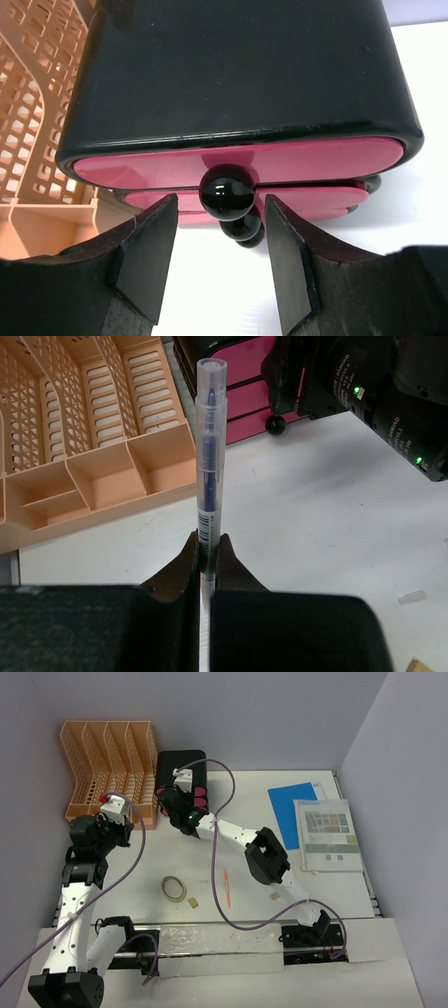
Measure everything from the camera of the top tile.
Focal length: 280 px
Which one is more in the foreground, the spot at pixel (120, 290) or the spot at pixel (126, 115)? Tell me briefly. Closer: the spot at pixel (120, 290)
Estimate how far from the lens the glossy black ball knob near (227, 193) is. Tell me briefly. 136 millimeters from the camera.
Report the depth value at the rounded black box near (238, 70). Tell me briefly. Roughly 137 millimeters.
